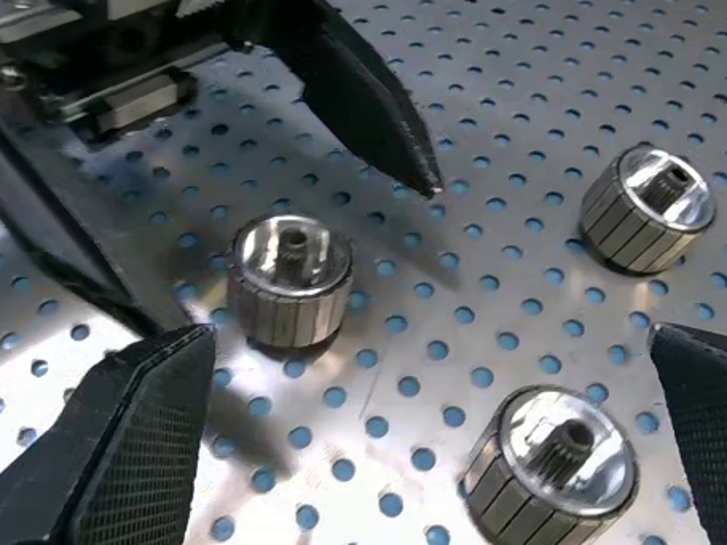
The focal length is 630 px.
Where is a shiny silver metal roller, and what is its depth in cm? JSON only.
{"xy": [649, 204], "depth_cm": 19.3}
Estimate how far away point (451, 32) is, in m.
0.278
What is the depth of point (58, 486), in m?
0.060
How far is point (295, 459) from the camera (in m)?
0.168
